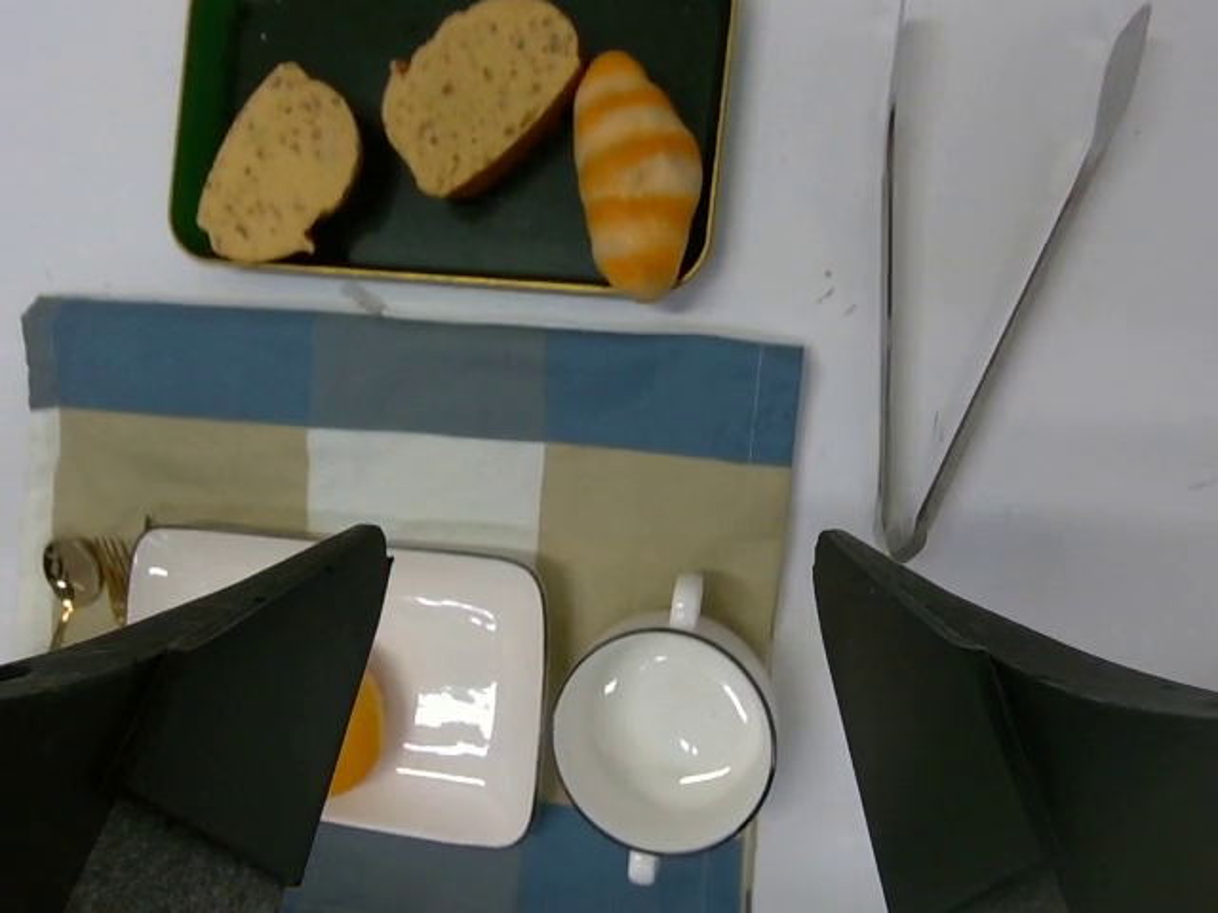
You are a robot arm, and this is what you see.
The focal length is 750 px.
Turn the image upside down: which of the cup at (667,733) or the bread at (286,166) would now appear lower?
the bread
If a cloth is pulled across the picture starting from the left edge, which gets covered first: the bread at (286,166) or the cup at (667,733)?
the bread
To drag the bread at (286,166) away from the centre of the photo, which way should it be pulled, right or left?
left
